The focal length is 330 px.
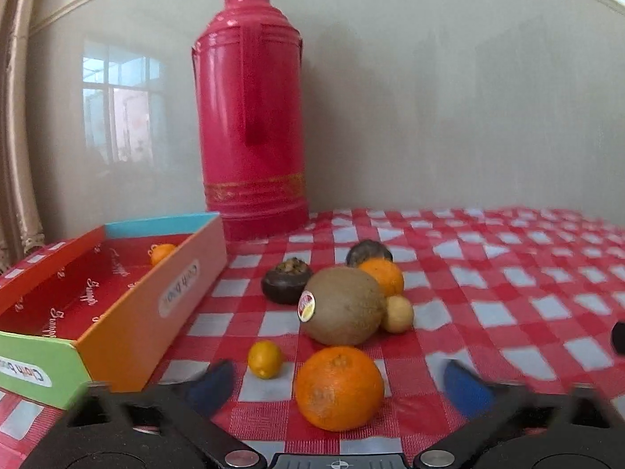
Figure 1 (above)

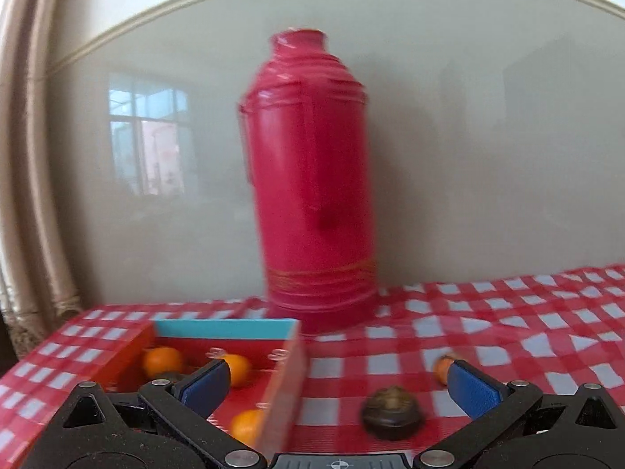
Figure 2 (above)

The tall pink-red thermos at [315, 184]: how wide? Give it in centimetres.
about 13.0cm
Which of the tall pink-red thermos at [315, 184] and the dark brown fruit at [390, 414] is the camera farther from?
the tall pink-red thermos
